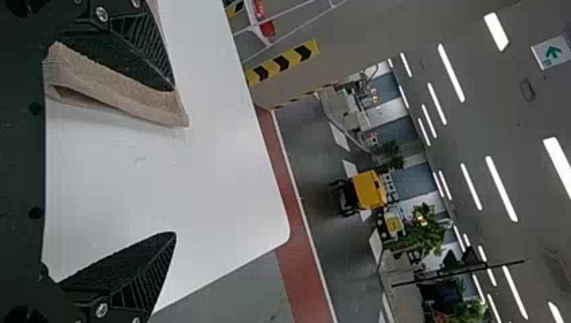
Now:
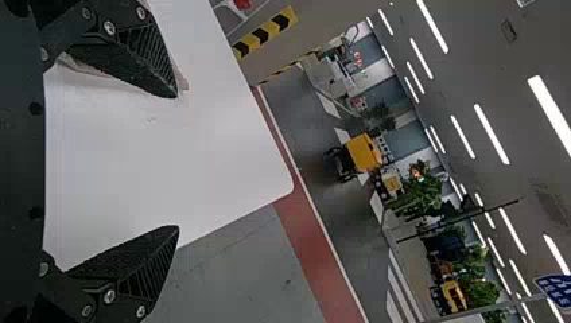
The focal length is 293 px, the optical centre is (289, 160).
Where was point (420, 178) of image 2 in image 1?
[423, 222]
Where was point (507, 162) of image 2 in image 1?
[515, 219]
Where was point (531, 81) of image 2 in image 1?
[546, 142]
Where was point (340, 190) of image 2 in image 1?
[340, 224]
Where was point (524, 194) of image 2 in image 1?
[530, 256]
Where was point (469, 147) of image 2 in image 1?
[477, 198]
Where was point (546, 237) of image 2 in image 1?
[551, 305]
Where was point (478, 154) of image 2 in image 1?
[486, 206]
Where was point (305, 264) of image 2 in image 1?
[293, 299]
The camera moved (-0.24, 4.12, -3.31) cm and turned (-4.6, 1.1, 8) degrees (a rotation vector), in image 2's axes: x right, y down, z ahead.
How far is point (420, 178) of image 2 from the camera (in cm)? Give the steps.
Same point in image 1: (423, 222)
Lens distortion: small
Without the rotation = (423, 222) rotated by (4.6, -1.1, -8) degrees = (420, 179)
Shift in y = 179 - 178 = 1 px, too small to triangulate
Depth ≈ 886.4 cm
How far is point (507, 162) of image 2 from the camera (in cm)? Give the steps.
Same point in image 1: (515, 219)
Lens distortion: small
Without the rotation = (515, 219) rotated by (4.6, -1.1, -8) degrees = (509, 164)
Shift in x = 509 - 507 = 2 px, too small to triangulate
Depth ≈ 541.7 cm
